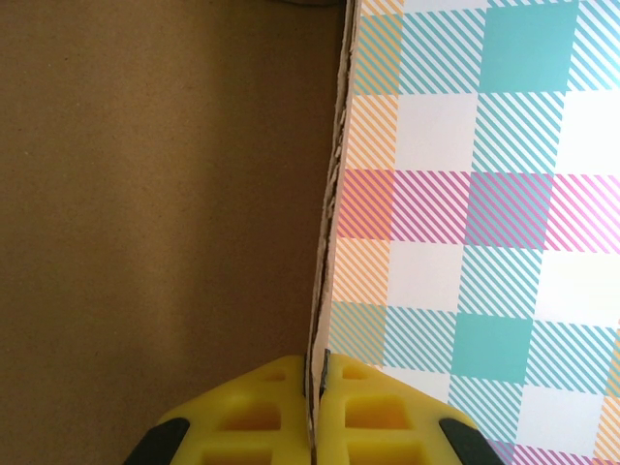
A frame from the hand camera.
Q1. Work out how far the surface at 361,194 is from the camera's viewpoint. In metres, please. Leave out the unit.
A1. 0.477

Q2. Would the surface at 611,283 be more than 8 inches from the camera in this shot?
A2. Yep.

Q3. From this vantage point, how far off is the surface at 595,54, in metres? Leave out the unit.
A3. 0.391

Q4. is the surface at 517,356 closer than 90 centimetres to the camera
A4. Yep.

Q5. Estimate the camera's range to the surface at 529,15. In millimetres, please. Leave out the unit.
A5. 397

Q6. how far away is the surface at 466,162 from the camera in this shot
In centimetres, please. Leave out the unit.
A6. 44.1

